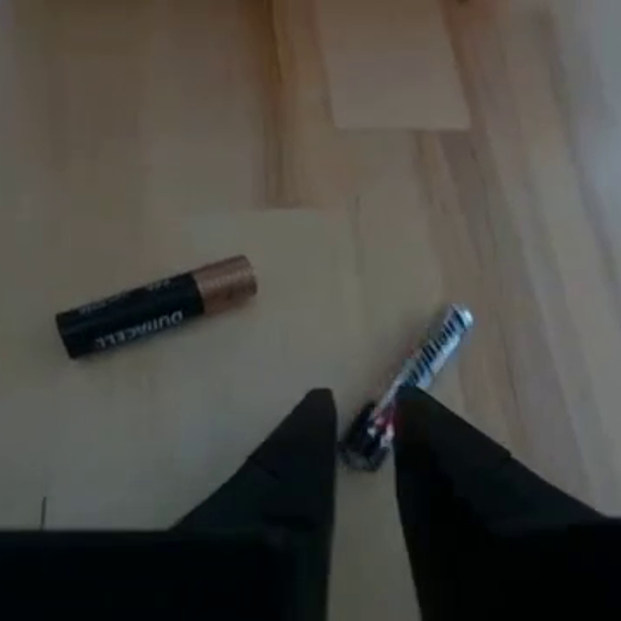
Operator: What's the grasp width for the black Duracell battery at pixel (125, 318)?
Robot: Best guess: 1.1 centimetres.
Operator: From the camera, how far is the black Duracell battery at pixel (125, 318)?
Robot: Maybe 11.8 centimetres.
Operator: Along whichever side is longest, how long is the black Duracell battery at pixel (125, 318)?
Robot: Around 4.3 centimetres long.
